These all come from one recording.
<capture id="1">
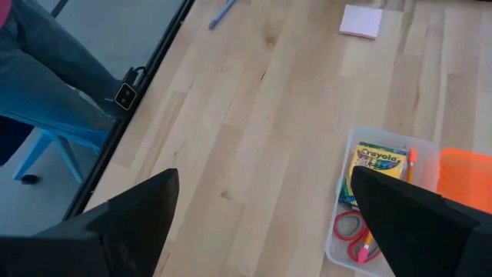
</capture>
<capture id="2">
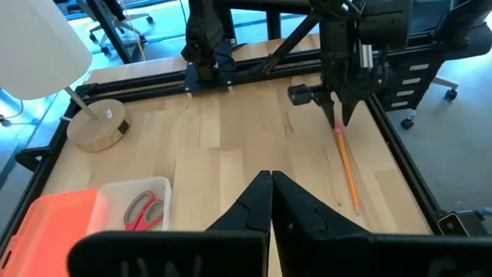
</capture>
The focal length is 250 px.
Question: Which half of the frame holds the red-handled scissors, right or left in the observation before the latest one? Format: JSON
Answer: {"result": "right"}

